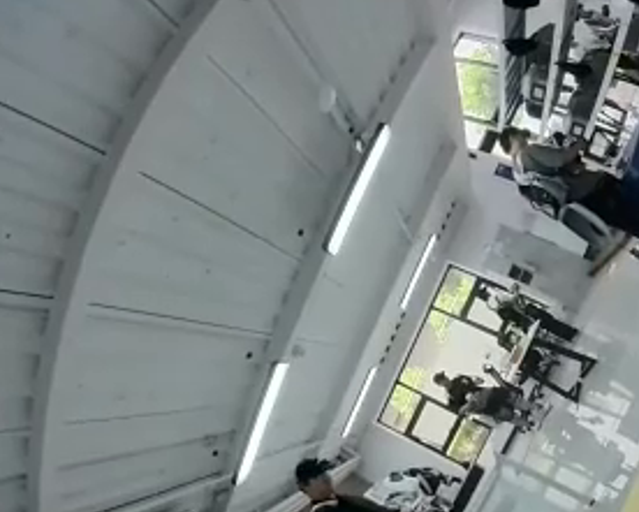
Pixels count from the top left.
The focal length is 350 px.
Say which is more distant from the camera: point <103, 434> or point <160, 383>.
point <160, 383>
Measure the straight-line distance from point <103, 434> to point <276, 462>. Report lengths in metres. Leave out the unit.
2.52
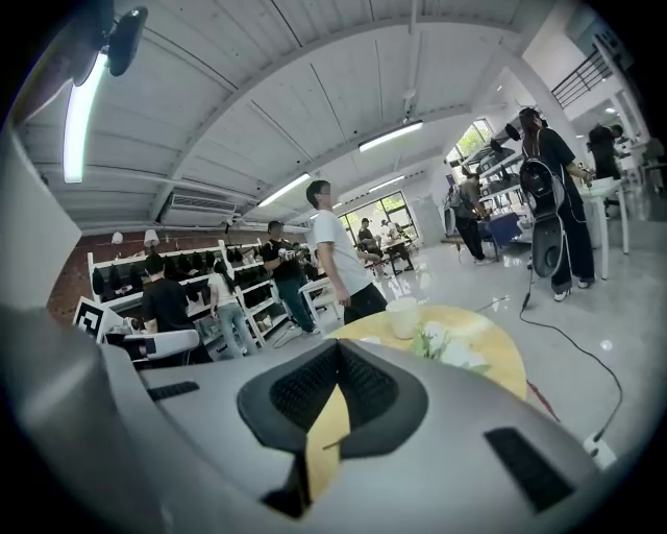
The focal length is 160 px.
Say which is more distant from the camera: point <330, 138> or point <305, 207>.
point <305, 207>
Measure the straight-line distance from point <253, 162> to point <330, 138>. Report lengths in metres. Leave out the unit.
1.36
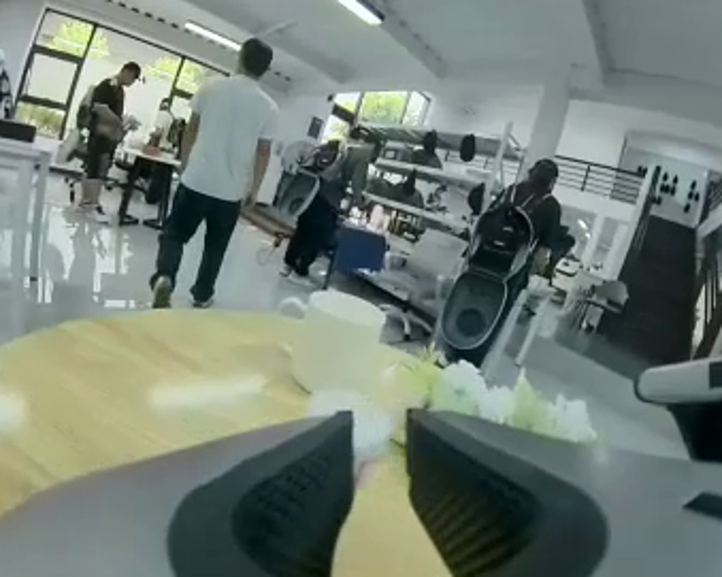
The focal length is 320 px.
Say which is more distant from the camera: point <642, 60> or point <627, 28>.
point <642, 60>
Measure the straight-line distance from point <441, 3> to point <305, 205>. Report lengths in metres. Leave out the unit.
2.24
